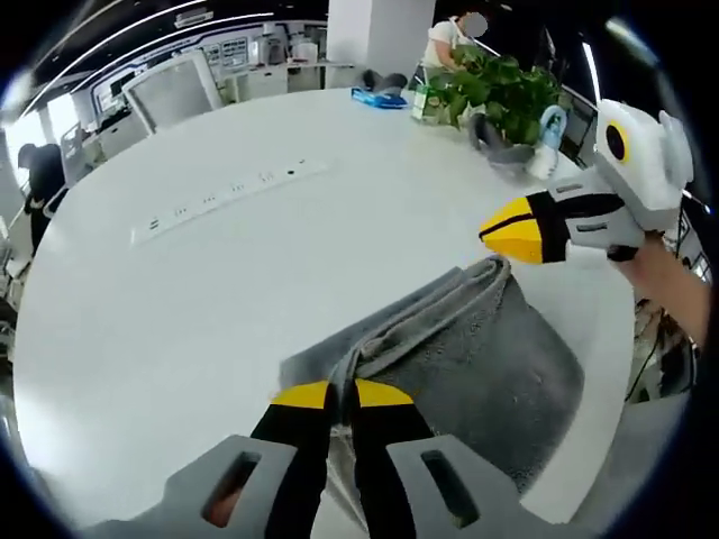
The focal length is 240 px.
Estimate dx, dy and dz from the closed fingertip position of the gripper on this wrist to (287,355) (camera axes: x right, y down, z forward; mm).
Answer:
(-44, 9, 37)

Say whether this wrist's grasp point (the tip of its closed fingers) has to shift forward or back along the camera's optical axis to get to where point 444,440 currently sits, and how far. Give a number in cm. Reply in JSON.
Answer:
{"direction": "back", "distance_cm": 6.9}

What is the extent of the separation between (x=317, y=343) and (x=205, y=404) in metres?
0.100

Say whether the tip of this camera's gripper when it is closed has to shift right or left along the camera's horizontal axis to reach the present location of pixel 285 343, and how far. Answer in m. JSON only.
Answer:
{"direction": "left", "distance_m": 0.045}

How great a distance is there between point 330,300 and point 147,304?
0.598 ft

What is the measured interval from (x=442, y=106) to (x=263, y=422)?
25.82 inches

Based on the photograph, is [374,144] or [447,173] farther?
[374,144]

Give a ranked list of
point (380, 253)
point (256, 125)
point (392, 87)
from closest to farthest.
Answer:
point (380, 253) < point (256, 125) < point (392, 87)

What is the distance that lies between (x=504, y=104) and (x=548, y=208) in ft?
1.470

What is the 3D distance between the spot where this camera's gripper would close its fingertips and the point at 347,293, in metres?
0.079

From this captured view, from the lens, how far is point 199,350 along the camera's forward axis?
5.98 inches

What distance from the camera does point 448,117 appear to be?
1.474 feet

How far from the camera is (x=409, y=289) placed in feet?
0.668

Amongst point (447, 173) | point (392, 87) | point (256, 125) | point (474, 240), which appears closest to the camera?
point (474, 240)

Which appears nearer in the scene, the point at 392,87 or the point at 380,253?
the point at 380,253

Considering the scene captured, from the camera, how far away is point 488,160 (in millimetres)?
414

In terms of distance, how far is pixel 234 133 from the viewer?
404mm

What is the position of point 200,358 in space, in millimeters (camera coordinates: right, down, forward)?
(-116, 66, 149)

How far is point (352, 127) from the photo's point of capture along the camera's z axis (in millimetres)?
432

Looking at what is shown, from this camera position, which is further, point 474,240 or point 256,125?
point 256,125

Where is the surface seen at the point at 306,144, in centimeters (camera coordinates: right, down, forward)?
(-7.7, -22.2, 36.4)

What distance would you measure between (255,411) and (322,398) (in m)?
0.082

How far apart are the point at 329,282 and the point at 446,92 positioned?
55.8 cm

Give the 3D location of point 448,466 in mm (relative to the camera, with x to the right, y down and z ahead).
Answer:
(27, 53, 45)

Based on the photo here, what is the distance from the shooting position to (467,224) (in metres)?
0.269

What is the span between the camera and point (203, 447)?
0.356 ft

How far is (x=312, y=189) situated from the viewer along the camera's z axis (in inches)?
11.05
